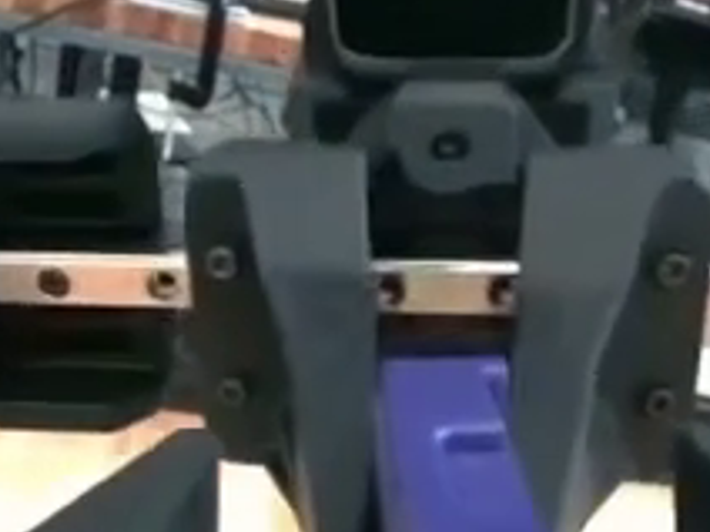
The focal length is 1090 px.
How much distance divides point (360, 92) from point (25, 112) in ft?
0.191

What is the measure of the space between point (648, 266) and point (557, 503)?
46 millimetres

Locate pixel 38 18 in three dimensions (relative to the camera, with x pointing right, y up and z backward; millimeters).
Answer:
(-409, 320, -1422)

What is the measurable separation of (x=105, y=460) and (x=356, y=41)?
0.302m

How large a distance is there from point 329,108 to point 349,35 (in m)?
0.013

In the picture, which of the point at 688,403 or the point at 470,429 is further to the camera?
the point at 688,403

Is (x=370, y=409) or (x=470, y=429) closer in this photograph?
(x=470, y=429)

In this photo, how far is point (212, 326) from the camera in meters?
0.174

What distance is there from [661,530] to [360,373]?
38.8cm

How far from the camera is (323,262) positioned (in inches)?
6.22

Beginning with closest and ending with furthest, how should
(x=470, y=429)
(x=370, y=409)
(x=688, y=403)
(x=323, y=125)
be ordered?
(x=470, y=429), (x=370, y=409), (x=688, y=403), (x=323, y=125)

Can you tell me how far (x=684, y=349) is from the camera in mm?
168

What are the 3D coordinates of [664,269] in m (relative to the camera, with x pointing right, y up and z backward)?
(0.046, -0.001, -0.163)

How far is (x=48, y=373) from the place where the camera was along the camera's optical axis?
20.9 cm

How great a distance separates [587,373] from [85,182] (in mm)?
94

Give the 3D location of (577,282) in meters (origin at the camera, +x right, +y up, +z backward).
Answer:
(0.032, -0.002, -0.155)

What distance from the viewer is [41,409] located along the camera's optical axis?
8.11 inches

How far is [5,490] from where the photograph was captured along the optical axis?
0.419 meters

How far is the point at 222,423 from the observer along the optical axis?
18.4cm

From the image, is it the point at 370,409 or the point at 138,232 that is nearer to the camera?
the point at 370,409

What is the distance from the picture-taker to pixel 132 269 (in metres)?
0.189

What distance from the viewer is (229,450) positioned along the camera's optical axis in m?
0.186

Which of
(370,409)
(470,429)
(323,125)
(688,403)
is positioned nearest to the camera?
(470,429)
